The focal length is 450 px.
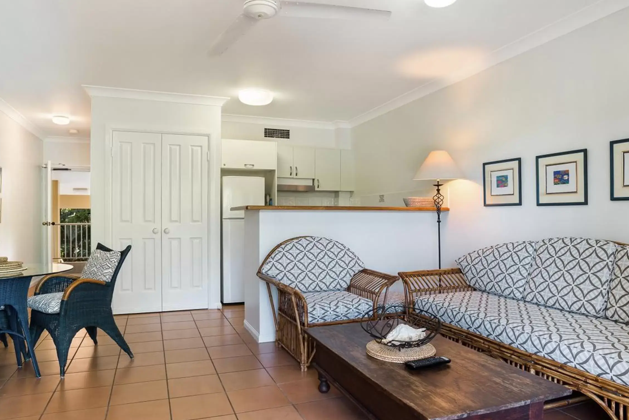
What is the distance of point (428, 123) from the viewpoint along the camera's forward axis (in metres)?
4.69

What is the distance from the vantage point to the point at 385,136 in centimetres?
554

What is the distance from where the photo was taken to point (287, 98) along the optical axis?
5170mm

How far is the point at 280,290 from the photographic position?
10.9 feet

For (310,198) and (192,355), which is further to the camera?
(310,198)

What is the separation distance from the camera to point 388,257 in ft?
13.7

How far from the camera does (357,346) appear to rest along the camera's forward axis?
2.39 meters

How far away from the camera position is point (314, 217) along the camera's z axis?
393cm

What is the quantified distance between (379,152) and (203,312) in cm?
287

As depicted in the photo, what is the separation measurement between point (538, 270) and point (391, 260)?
4.67ft

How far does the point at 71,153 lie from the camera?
25.3 feet

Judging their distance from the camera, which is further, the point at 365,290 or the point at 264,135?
the point at 264,135

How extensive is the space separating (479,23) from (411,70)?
1.05m

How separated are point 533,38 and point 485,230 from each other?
5.12 feet

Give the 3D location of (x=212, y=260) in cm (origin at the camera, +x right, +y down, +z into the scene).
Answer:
(-118, 59, 524)

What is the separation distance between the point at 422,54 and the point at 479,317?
2252mm

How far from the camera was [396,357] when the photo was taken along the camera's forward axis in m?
2.12

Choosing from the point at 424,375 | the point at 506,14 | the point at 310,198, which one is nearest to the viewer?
the point at 424,375

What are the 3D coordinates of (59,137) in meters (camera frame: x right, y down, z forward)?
(-4.26, -1.20, 7.65)

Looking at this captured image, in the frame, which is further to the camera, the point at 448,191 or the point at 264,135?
the point at 264,135

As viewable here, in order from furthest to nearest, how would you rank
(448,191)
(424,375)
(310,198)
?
(310,198), (448,191), (424,375)

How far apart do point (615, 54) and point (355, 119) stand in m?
3.63

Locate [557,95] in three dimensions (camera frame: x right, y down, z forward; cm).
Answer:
(177, -83, 325)
